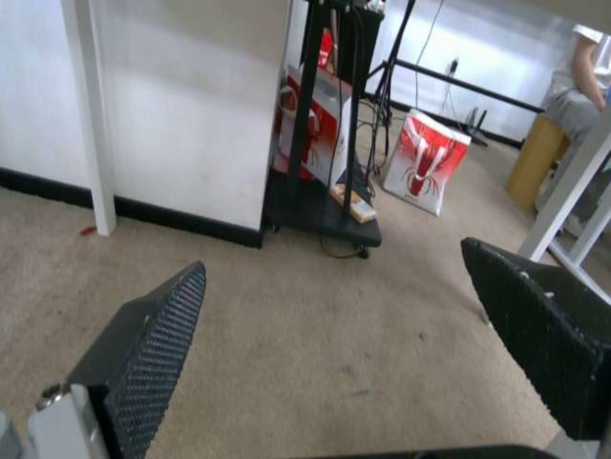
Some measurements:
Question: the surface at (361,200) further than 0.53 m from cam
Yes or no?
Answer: yes

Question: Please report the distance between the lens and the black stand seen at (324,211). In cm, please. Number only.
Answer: 110.6

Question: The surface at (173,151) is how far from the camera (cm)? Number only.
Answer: 85.8

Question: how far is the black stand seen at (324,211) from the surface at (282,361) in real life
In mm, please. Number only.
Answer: 483

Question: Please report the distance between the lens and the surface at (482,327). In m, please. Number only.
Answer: 1.015

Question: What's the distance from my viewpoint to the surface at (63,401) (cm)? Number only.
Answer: 6.2

